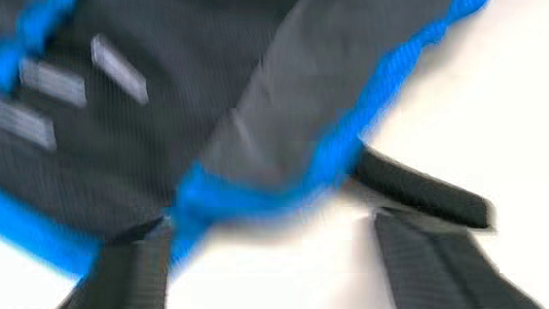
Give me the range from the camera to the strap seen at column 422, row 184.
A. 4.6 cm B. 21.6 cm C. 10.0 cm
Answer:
C
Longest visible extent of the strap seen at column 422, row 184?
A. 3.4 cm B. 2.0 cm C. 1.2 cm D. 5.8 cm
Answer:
A
